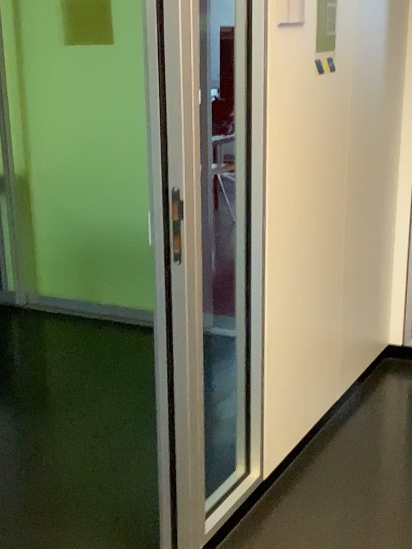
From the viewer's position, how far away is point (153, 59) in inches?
89.8

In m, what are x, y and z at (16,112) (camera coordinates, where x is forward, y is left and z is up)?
(5.02, 0.98, 0.83)

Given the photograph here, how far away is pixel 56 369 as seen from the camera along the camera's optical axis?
4.24 meters

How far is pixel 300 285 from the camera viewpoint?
321 centimetres

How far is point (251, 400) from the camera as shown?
2993mm

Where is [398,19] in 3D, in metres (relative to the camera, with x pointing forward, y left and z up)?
(3.96, -0.80, 1.06)

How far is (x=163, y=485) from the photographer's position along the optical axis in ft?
8.51

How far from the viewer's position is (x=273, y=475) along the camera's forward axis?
3209 mm

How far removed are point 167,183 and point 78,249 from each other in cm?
275

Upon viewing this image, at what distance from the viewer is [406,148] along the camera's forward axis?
407cm

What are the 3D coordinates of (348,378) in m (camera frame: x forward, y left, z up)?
(3.89, -0.60, -0.43)

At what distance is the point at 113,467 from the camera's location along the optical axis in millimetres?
3336

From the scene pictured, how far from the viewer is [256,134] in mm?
2715
